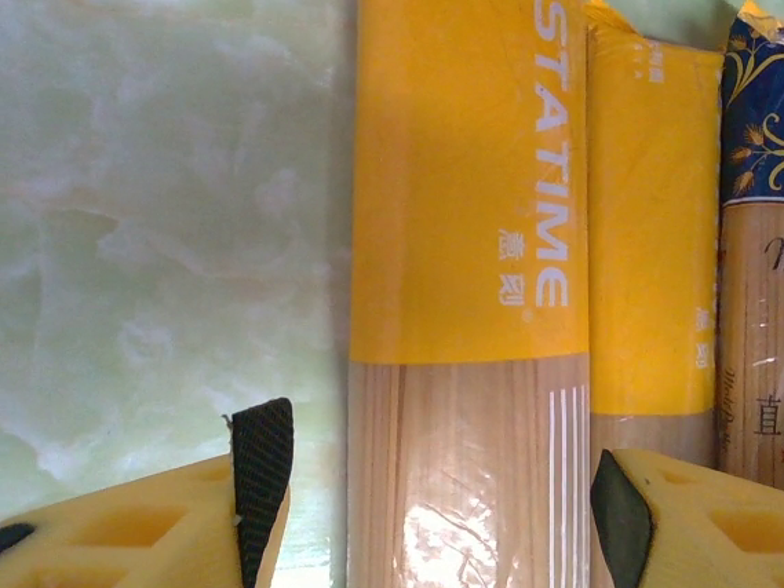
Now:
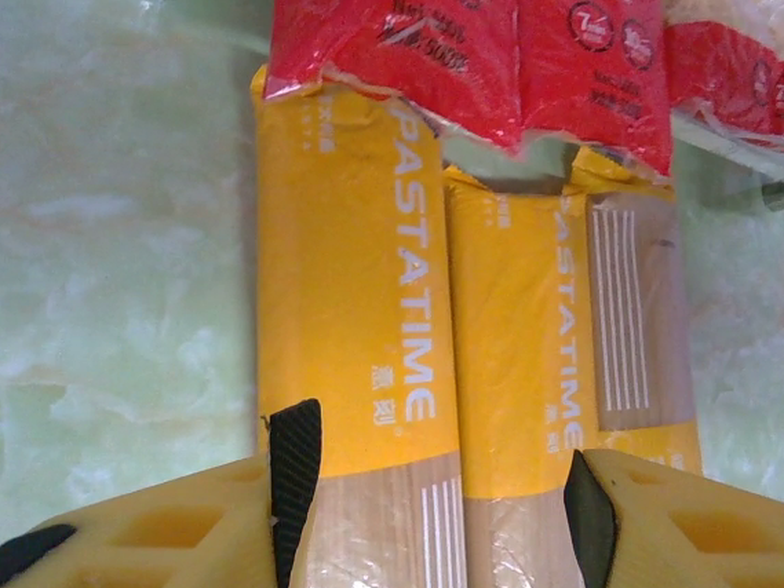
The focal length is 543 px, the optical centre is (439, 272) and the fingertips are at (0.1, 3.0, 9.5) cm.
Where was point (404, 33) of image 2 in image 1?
out of view
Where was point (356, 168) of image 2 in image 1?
out of view
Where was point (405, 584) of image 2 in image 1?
[526, 507]
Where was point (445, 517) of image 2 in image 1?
[573, 432]
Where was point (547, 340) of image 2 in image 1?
[701, 230]
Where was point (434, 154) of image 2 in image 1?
out of view
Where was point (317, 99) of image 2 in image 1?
out of view
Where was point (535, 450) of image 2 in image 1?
[679, 363]
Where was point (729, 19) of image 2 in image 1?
out of view
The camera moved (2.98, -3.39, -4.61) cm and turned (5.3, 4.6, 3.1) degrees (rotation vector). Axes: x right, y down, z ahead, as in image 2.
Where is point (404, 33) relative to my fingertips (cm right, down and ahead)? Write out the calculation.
Match in image 1: out of view, so can't triangulate
Depth ≈ 14.8 cm
Right of the camera = (x − centre x) × depth / focal length = (404 − 439) × 14.8 / 543 = -1.0 cm
Down from the camera = (y − centre y) × depth / focal length = (33 − 272) × 14.8 / 543 = -6.5 cm
Offset = (right, down, depth) − fingertips = (-1.0, -6.5, 14.8) − (0.1, 3.0, 9.5) = (-1.1, -9.5, 5.3) cm
Is that point where the fingertips would close? no
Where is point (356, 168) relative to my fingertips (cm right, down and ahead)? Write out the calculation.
Match in image 1: out of view, so can't triangulate
Depth ≈ 21.3 cm
Right of the camera = (x − centre x) × depth / focal length = (356 − 439) × 21.3 / 543 = -3.3 cm
Down from the camera = (y − centre y) × depth / focal length = (168 − 272) × 21.3 / 543 = -4.1 cm
Offset = (right, down, depth) − fingertips = (-3.3, -4.1, 21.3) − (0.1, 3.0, 9.5) = (-3.4, -7.1, 11.8) cm
Is that point where the fingertips would close? no
